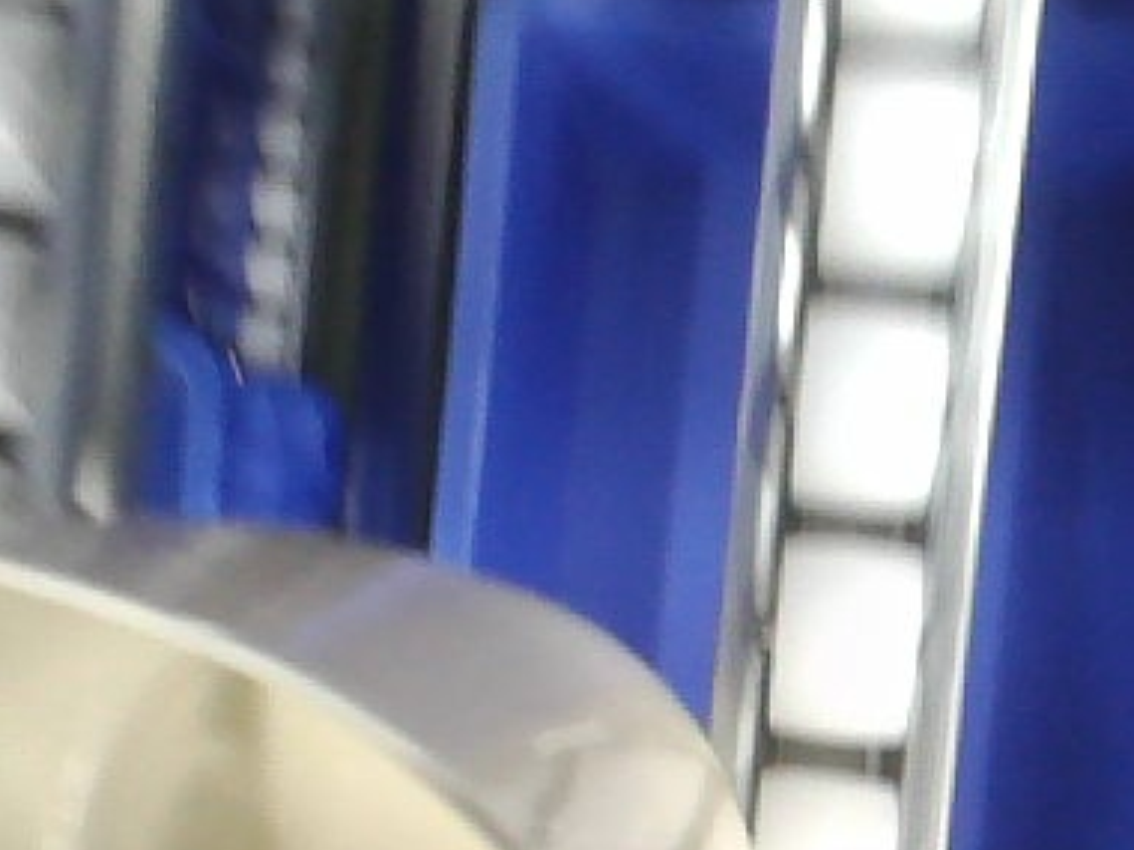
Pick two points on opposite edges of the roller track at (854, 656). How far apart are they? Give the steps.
Real span ≈ 3.7 cm
Opposite edges: (727, 644), (961, 667)
Span in pixels = √((961 - 727)² + (667 - 644)²) = 235 px
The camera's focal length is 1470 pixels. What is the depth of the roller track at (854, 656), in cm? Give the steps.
Distance = focal length × real span / span in pixels = 1470 × 3.7 / 235 = 23.1 cm
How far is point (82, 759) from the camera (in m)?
0.222
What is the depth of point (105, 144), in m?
0.243
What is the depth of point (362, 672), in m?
0.103
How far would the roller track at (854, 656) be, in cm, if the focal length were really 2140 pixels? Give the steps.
Distance = focal length × real span / span in pixels = 2140 × 3.7 / 235 = 33.7 cm
